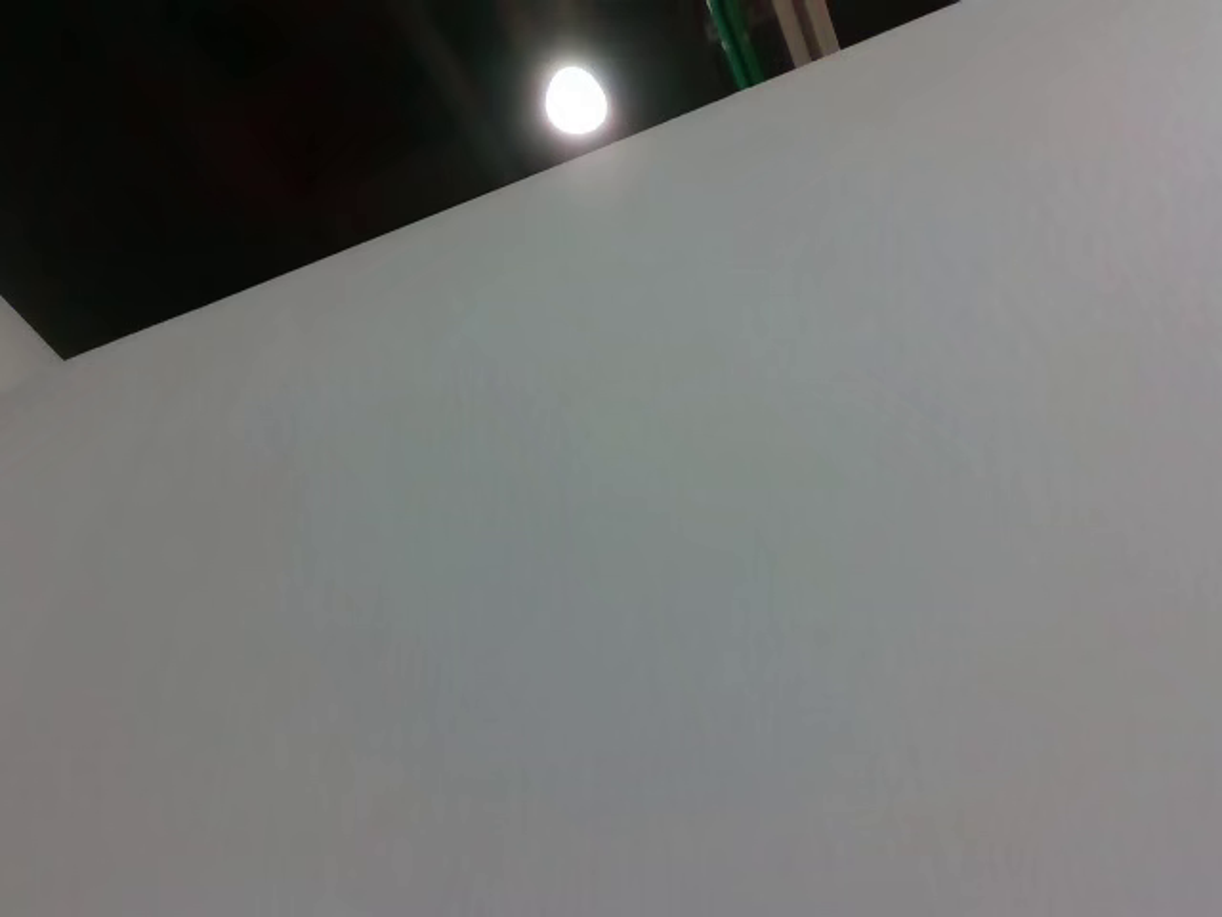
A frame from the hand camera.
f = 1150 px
Depth-wise, which is further back, the plain pale panel near (764, 575) or the ceiling lamp near (575, 100)? Use a full sentence. Of the plain pale panel near (764, 575) and the ceiling lamp near (575, 100), the more distant from the viewpoint is the ceiling lamp.
will need to grip the ceiling lamp near (575, 100), how wide is it
Tell me briefly. Width-wise, the ceiling lamp near (575, 100) comes in at 18 cm.
What distance separates the ceiling lamp near (575, 100) from the plain pale panel near (764, 575)? Use a full sentence. distance from the ceiling lamp near (575, 100) to the plain pale panel near (764, 575) is roughly 277 cm
